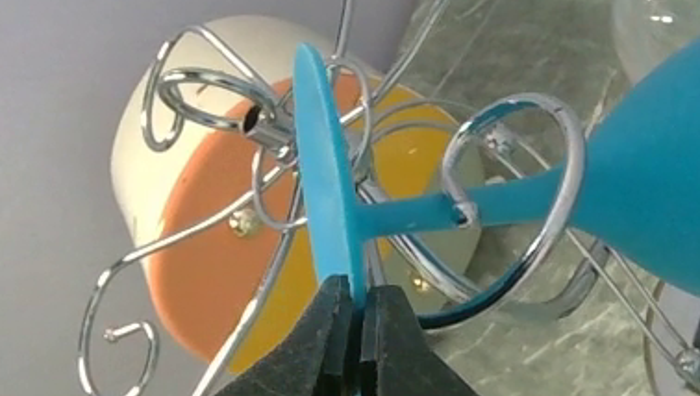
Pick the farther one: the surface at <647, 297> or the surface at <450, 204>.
the surface at <647, 297>
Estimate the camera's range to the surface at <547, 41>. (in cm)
64 cm
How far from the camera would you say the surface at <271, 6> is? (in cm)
77 cm
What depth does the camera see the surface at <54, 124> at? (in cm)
70 cm
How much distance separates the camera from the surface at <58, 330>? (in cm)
74 cm
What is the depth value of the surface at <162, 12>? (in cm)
72 cm
